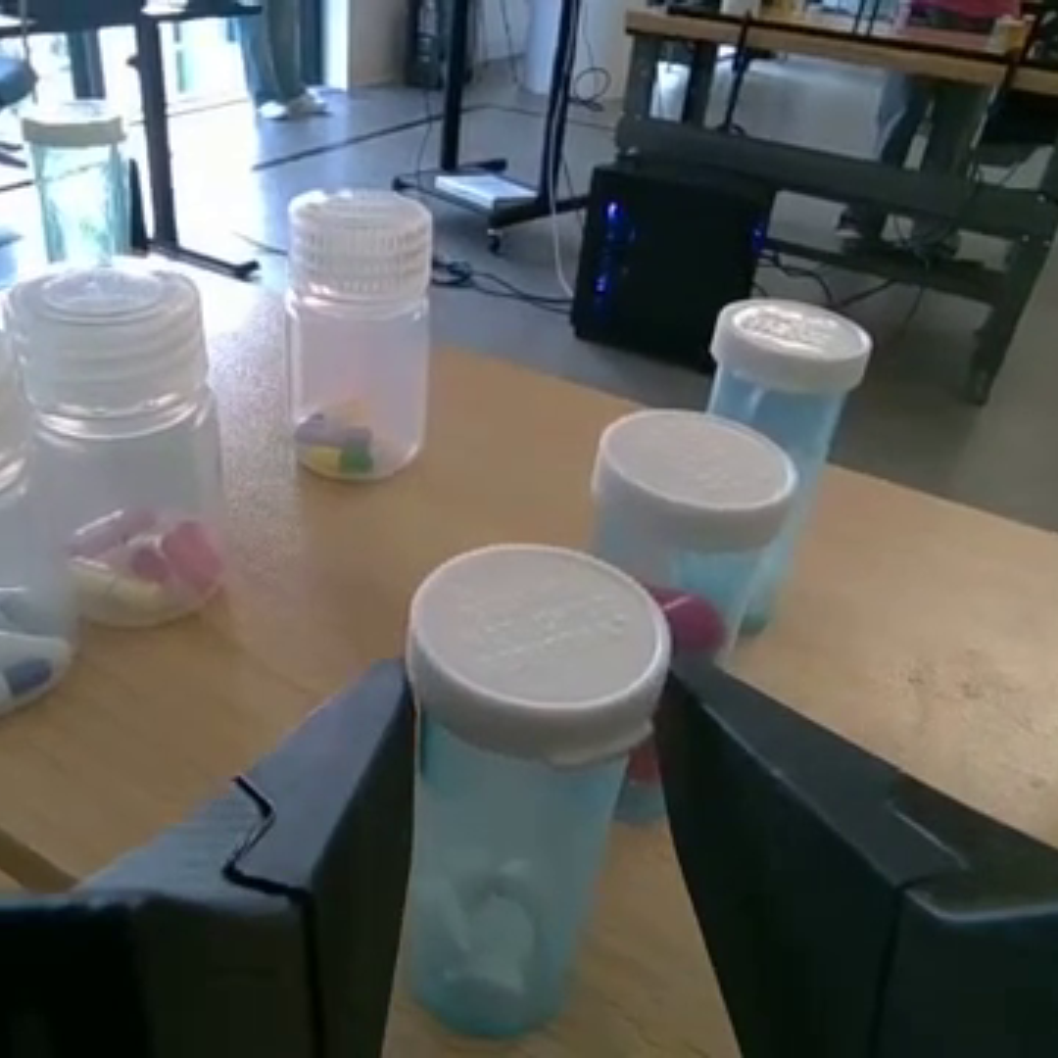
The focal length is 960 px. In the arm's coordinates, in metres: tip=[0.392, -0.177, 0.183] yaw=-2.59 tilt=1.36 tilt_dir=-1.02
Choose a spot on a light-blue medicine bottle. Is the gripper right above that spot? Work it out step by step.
Light-blue medicine bottle: pixel (515, 794)
Where the gripper would land: (550, 693)
Offset right in the image ≈ -0.005 m
Offset up in the image ≈ -0.014 m
Image right, in the arm's axes = (cos(yaw), sin(yaw)) = (cos(-2.59), sin(-2.59)) = (-0.852, -0.524)
Image up, in the arm's axes = (-sin(yaw), cos(yaw)) = (0.524, -0.852)
Move = offset right × image right + offset up × image up = -0.005 × (-0.852, -0.524) + (-0.014) × (0.524, -0.852) = (-0.003, 0.015) m
Target = tip + move = (0.392, -0.177) + (-0.003, 0.015) = (0.389, -0.162) m
Length of the move = √((-0.003)² + 0.015²) = 0.015 m
Lined up (within 0.02 m)? 0.015 < 0.02, so yes
